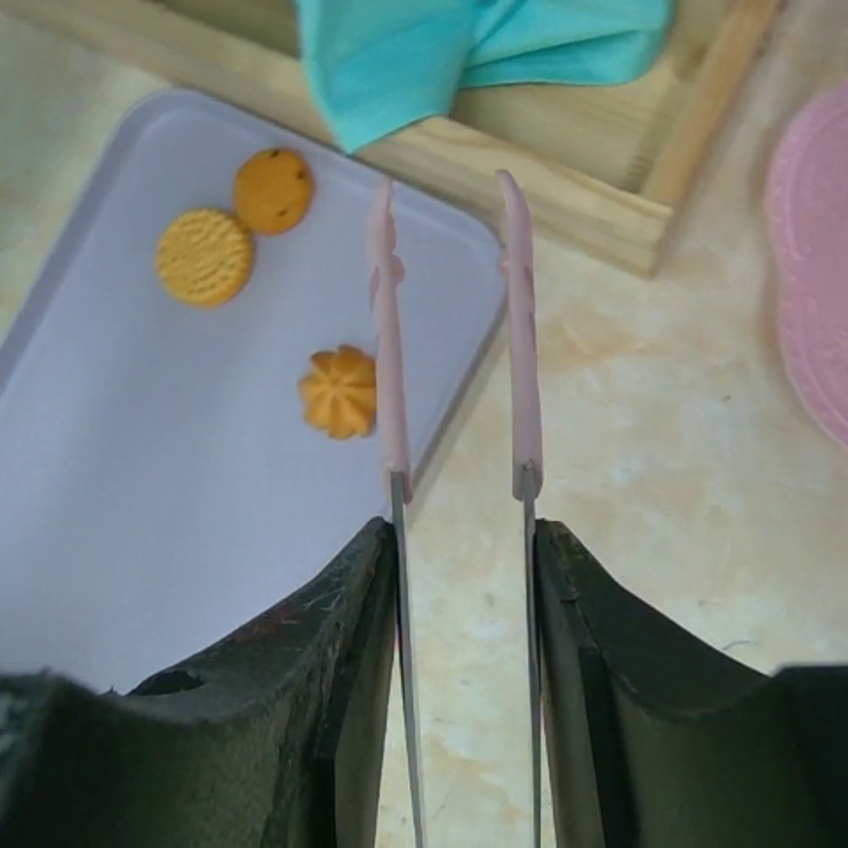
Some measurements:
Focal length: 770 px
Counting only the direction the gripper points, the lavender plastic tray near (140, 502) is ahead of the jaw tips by 13.4 centimeters.
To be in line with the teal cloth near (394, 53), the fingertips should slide 3.8 centimeters left.
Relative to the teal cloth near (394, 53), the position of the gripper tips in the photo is lower.
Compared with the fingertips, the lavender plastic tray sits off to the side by 16.9 centimeters left.
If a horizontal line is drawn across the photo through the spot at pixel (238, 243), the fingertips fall below it.
